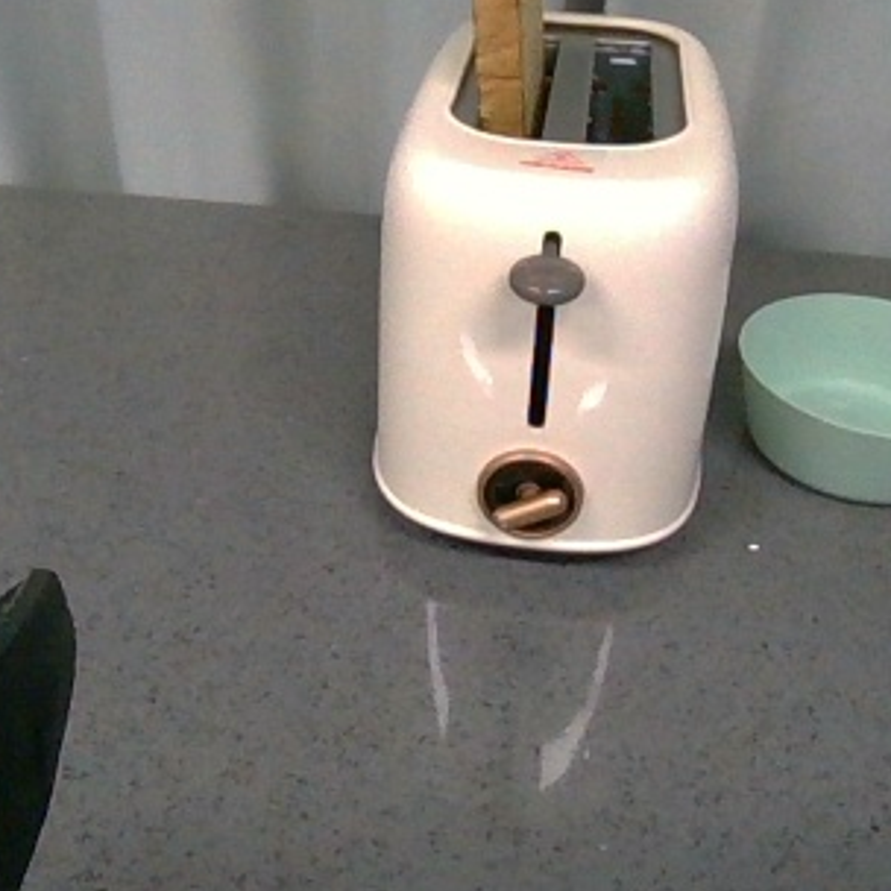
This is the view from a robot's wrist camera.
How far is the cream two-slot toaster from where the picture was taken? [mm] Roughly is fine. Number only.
367
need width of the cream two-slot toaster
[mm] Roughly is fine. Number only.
119
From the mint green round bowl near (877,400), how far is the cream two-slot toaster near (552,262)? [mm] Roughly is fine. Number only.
268
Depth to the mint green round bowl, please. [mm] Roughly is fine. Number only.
562
